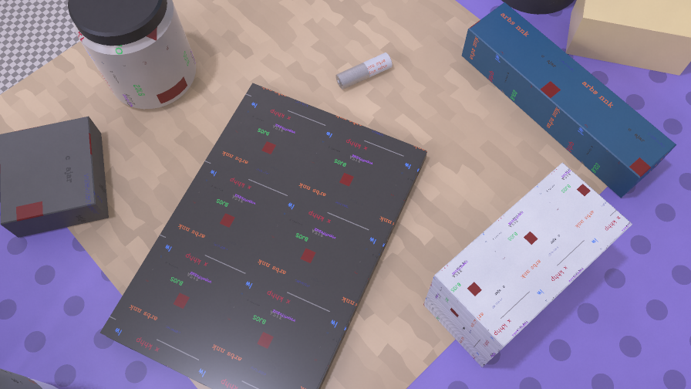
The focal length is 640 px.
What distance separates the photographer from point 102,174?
1.750 feet

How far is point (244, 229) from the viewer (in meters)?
0.505

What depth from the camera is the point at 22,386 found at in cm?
40.3

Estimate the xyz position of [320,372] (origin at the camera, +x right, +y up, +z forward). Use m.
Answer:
(-0.018, -0.127, 0.460)

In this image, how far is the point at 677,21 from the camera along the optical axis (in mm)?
536

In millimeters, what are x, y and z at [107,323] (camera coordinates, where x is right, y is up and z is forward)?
(-176, -95, 477)

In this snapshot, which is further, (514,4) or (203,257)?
(514,4)

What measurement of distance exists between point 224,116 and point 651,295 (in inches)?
14.82

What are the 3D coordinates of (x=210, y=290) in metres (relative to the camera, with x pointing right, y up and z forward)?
(-0.102, -0.072, 0.486)

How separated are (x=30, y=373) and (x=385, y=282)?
10.76 inches

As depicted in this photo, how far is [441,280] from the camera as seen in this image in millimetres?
419

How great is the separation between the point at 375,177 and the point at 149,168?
0.626 ft

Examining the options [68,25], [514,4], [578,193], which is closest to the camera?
[578,193]

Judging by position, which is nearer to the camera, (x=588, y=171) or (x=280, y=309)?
(x=280, y=309)

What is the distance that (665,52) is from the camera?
0.553 metres

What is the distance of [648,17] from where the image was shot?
53.8cm

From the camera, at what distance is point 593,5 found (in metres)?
0.544

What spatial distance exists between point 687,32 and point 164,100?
44.2 cm

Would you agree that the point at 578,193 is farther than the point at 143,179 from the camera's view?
No

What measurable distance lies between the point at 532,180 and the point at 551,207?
3.85 inches

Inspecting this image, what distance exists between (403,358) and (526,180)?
0.180m

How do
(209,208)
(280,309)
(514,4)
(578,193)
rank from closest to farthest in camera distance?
(578,193)
(280,309)
(209,208)
(514,4)

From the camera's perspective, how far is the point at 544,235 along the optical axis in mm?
431
